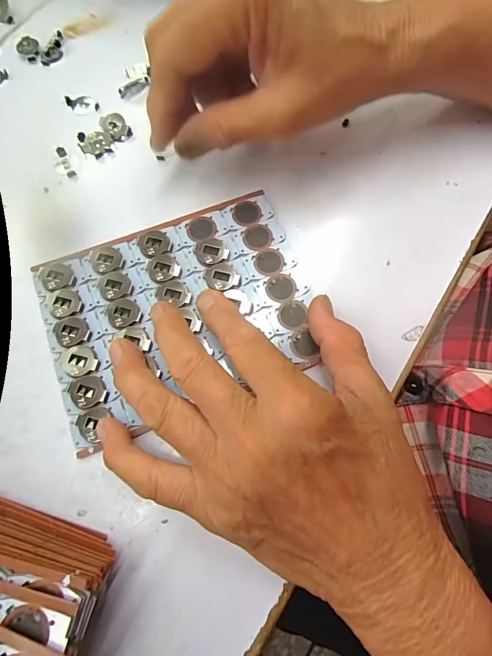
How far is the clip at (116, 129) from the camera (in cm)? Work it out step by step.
Edges: (106, 115), (124, 141)
Actual size ~ 2.2 cm
Apparent size = sqrt((124 - 106)**2 + (141 - 115)**2) = 32 px
Focal length ~ 380 px
Distance = focal length * actual size / apparent size = 380 * 2.2 / 32 = 26.1 cm
